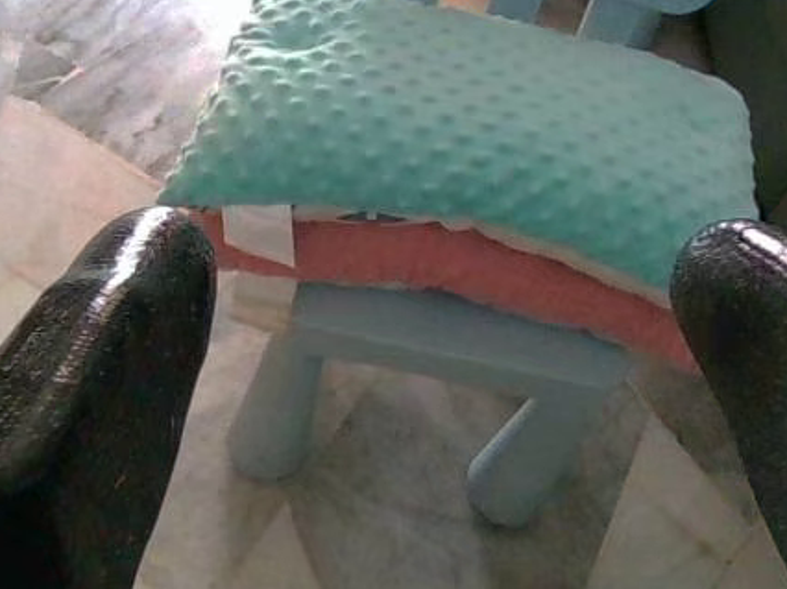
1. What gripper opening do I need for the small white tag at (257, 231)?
4.9 cm
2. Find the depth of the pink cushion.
56.9 cm
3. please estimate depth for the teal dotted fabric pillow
52.5 cm
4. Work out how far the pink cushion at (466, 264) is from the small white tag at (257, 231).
15.9 cm
